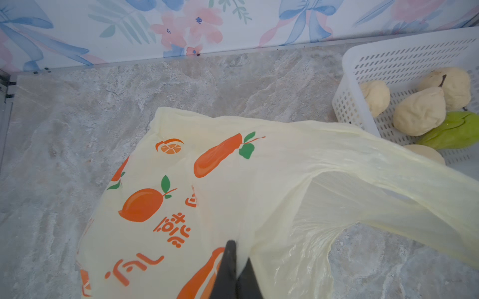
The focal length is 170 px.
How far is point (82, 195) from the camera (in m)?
0.300
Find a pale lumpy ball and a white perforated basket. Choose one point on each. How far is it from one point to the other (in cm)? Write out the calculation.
Pale lumpy ball: at (419, 113), depth ≈ 31.4 cm
White perforated basket: at (396, 60), depth ≈ 32.4 cm
Offset across the image ≈ 10.4 cm
Depth offset = 32.4 - 31.4 = 1.0 cm
Straight-line distance = √(offset across the image² + depth offset²) = √(10.4² + 1.0²) = 10.4 cm
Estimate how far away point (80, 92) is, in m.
0.350
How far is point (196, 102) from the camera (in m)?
0.355
